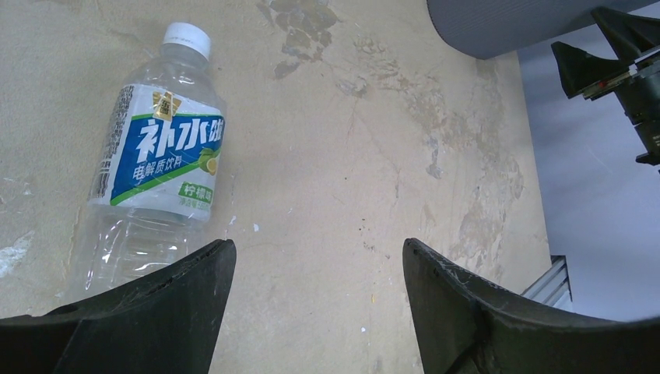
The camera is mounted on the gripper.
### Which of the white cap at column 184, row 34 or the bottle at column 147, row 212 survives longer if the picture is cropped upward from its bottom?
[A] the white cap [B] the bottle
[A]

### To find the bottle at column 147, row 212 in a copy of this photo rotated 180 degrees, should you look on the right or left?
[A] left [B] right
[B]

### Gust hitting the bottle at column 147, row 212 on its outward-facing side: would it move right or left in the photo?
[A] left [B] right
[B]

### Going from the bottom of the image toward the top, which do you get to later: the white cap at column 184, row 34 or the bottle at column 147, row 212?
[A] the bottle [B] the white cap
[B]

